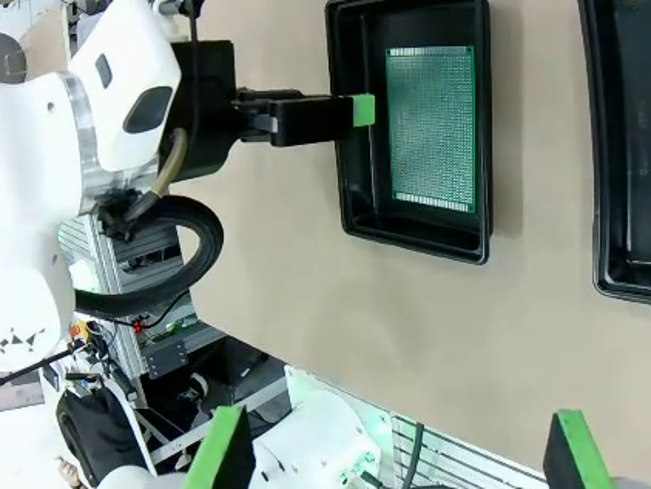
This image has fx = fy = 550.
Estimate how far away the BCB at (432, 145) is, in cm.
41.5
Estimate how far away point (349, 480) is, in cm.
78.4
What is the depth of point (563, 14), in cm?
30.3
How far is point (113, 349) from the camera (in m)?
1.659
